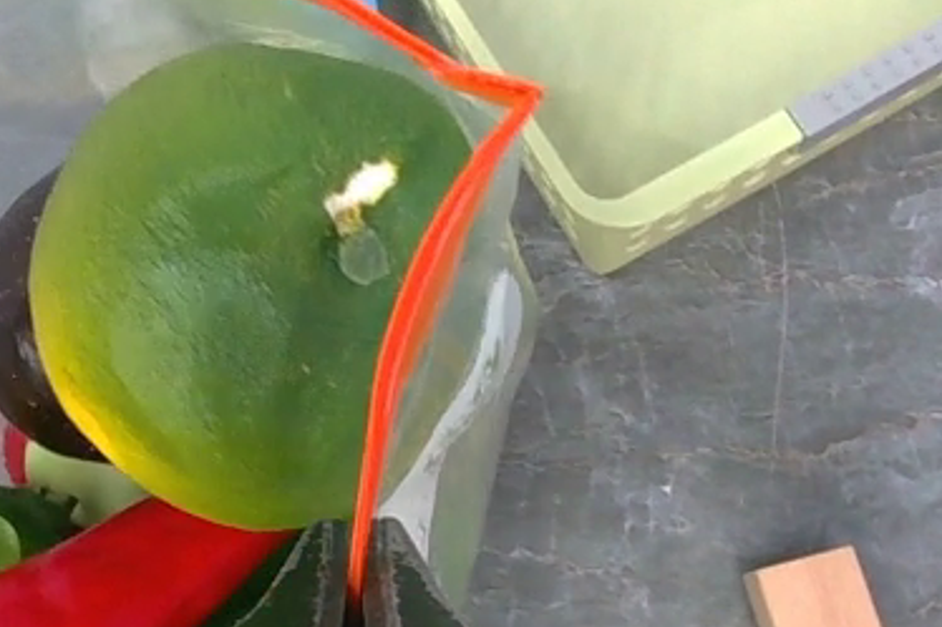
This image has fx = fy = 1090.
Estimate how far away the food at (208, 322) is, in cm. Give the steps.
True size ≈ 6.3 cm
Edges: (153, 492), (297, 52)
Apparent size = √((297 − 153)² + (492 − 52)²) = 463 px
Distance = focal length × true size / apparent size = 1090 × 6.3 / 463 = 14.8 cm
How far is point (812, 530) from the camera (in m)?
0.359
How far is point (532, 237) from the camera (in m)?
0.395
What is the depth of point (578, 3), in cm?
40.6
